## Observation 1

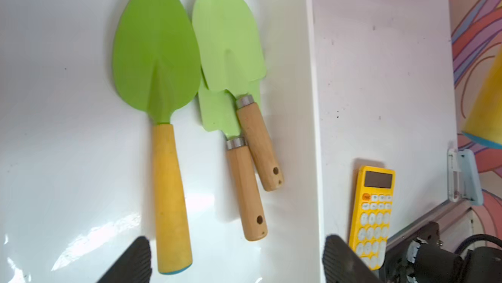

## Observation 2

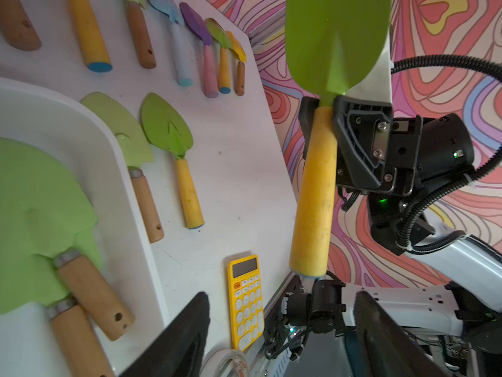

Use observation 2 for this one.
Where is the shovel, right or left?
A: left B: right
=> A
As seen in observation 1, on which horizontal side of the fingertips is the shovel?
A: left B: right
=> A
